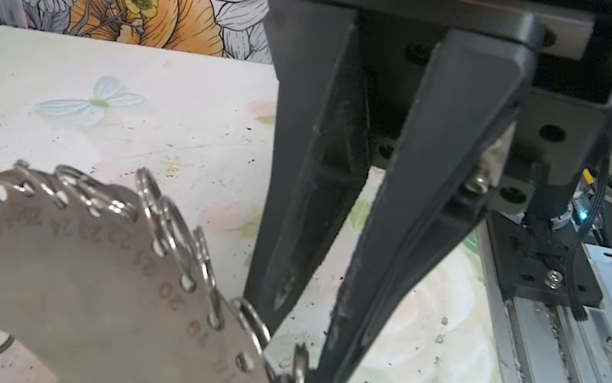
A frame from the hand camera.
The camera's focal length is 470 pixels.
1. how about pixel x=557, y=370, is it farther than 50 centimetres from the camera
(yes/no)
no
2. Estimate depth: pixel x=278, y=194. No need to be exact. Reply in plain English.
The estimated depth of pixel x=278, y=194 from the camera is 11 centimetres.
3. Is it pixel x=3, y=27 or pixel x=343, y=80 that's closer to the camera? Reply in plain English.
Of pixel x=3, y=27 and pixel x=343, y=80, the lower depth value goes to pixel x=343, y=80.
